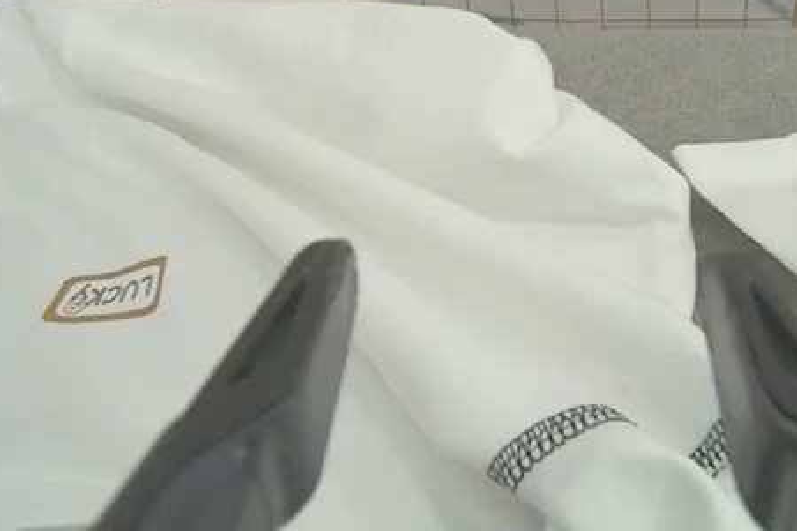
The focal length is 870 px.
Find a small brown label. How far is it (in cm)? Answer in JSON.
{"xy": [115, 295], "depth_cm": 28.4}
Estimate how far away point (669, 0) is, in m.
0.90
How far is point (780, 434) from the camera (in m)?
0.08
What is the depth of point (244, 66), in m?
0.33
